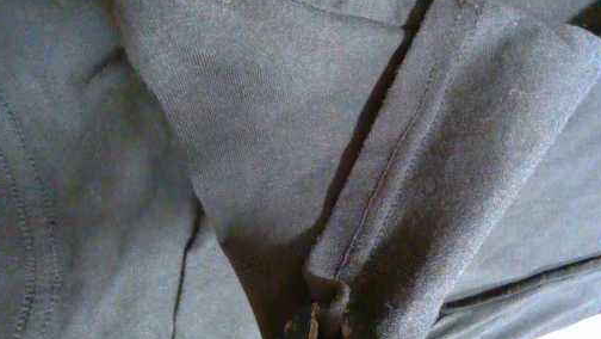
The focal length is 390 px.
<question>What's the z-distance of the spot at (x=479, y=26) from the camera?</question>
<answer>17.2 centimeters.</answer>
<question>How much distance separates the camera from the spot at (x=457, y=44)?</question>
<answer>17.5 centimeters.</answer>
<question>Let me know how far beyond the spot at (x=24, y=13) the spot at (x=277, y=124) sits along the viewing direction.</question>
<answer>3.9 centimeters.</answer>
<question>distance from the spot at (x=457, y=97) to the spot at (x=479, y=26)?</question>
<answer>3.5 centimeters.</answer>
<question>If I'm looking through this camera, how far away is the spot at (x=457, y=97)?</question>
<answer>17.0 centimeters.</answer>
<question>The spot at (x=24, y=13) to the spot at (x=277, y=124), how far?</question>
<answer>9.0 centimeters.</answer>
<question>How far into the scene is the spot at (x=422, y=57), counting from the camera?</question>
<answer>17.8 centimeters.</answer>
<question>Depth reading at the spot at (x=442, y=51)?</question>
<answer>17.7 centimeters.</answer>
